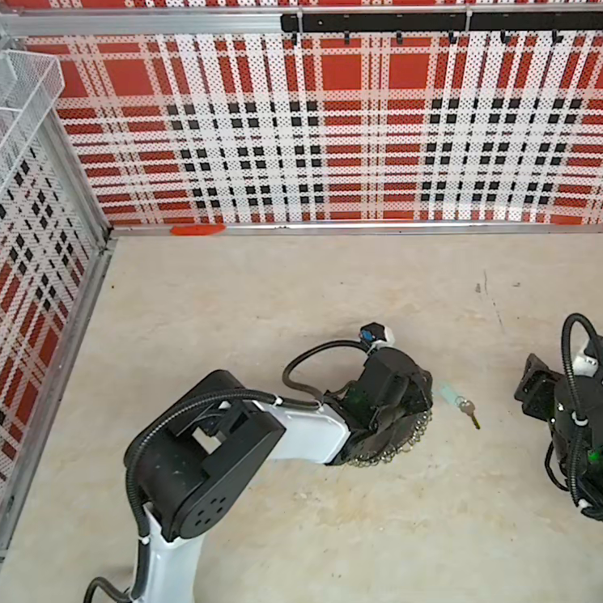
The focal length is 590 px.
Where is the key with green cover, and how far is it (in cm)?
(464, 405), 97.9 cm
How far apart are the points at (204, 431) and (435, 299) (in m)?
0.637
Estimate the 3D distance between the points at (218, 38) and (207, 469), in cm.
73.4
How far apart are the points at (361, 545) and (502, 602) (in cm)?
20.2
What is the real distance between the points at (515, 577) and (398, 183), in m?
0.757
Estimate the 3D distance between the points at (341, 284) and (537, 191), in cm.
46.3
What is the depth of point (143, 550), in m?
0.552
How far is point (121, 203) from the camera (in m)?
1.242
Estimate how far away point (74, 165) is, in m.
1.138
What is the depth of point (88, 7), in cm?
92.4
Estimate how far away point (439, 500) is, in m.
0.884
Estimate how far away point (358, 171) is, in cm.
120.3
